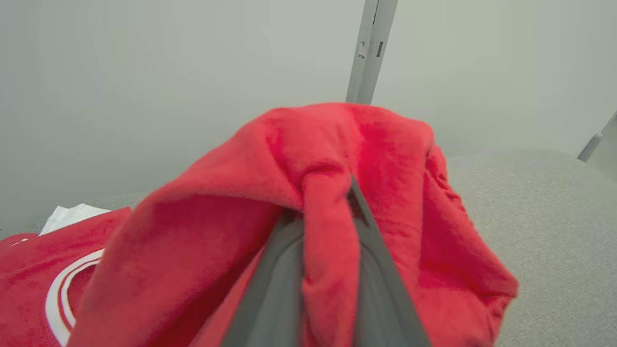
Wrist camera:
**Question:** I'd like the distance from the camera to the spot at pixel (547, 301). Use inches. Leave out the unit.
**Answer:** 14.5

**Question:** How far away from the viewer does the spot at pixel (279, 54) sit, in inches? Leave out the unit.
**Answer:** 25.0

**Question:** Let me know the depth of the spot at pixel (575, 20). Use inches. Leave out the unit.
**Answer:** 30.4

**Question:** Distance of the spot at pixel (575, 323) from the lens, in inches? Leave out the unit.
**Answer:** 13.8

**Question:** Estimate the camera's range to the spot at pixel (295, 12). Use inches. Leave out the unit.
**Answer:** 23.3

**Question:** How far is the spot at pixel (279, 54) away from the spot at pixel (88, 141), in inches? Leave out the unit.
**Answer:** 17.0

